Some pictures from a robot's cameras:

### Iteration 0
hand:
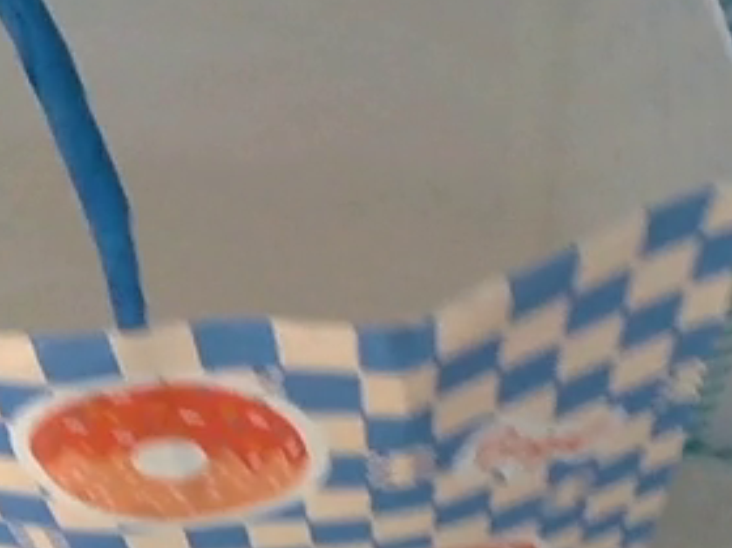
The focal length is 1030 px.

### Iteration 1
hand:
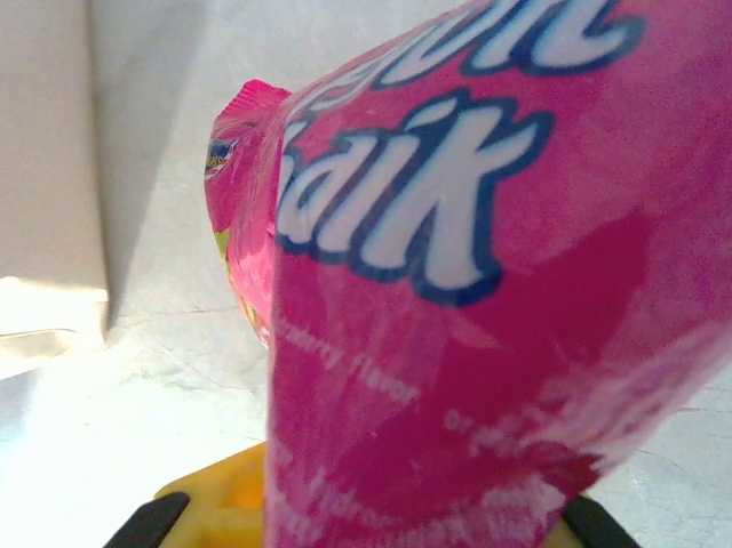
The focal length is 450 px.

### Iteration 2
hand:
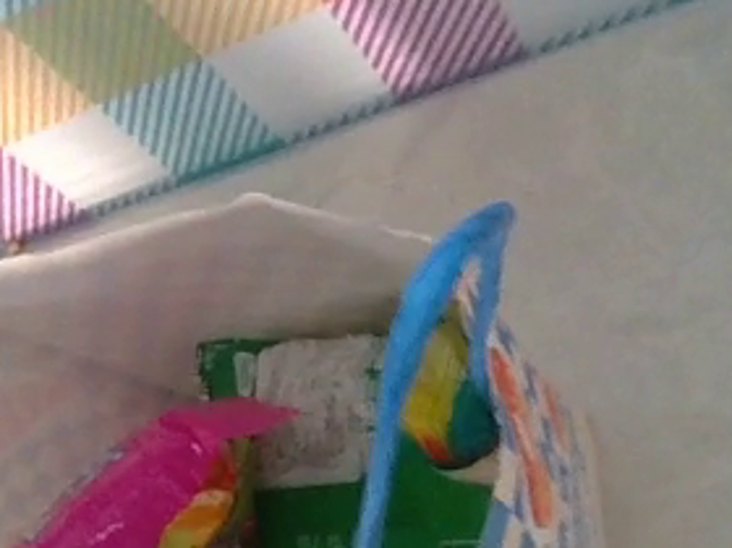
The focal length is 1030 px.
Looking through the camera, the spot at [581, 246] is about 55 cm away.
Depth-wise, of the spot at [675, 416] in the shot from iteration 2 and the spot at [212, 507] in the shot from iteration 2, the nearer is the spot at [212, 507] in the shot from iteration 2.
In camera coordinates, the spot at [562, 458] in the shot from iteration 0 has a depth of 20 cm.
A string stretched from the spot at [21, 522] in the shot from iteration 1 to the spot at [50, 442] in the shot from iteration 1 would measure 10 cm.
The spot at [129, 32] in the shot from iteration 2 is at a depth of 63 cm.
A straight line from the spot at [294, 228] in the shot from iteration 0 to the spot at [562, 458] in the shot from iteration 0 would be 24 cm long.
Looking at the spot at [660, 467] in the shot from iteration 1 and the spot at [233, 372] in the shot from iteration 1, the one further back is the spot at [233, 372] in the shot from iteration 1.
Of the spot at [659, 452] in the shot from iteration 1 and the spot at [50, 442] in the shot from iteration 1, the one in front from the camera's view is the spot at [659, 452] in the shot from iteration 1.
